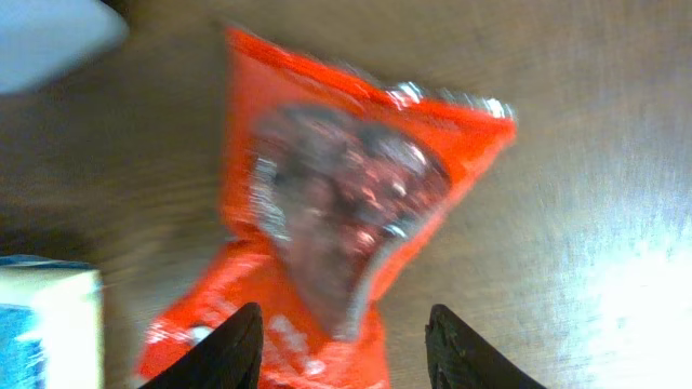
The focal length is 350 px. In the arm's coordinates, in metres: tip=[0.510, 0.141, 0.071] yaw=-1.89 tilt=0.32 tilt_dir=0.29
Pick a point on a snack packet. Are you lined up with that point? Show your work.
Snack packet: at (359, 156)
Spot straight below the gripper: (370, 246)
Error right in the picture ~ -0.005 m
Error up in the picture ~ 0.040 m
Picture right, in the arm's axes = (cos(yaw), sin(yaw)) = (cos(-1.89), sin(-1.89)) = (-0.314, -0.949)
Picture up, in the arm's axes = (-sin(yaw), cos(yaw)) = (0.949, -0.314)
Move = error right * picture right + error up * picture up = -0.005 * (-0.314, -0.949) + 0.040 * (0.949, -0.314) = (0.040, -0.008) m
Goal = tip + move = (0.510, 0.141) + (0.040, -0.008) = (0.550, 0.133) m
Length of the move = sqrt(0.040**2 + (-0.008)**2) = 0.041 m
Lined up (within 0.02 m)? 0.041 >= 0.02, so no
